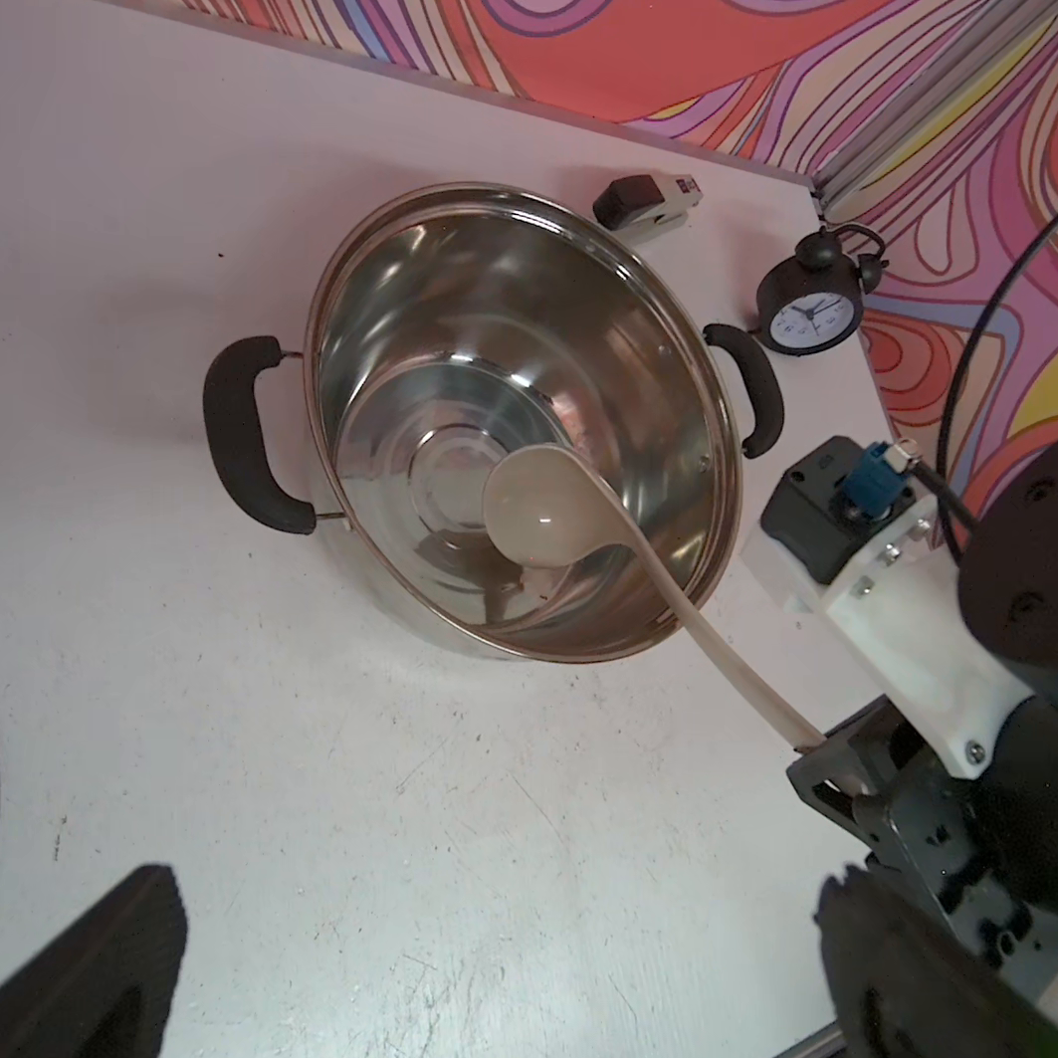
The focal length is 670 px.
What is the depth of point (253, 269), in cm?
43.7
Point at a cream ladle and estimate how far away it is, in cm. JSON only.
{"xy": [550, 506], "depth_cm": 40.5}
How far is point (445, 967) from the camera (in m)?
0.364
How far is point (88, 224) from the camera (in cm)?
39.9
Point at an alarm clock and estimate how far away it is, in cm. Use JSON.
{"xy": [810, 295], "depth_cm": 58.6}
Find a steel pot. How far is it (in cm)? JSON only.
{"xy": [498, 331], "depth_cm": 45.0}
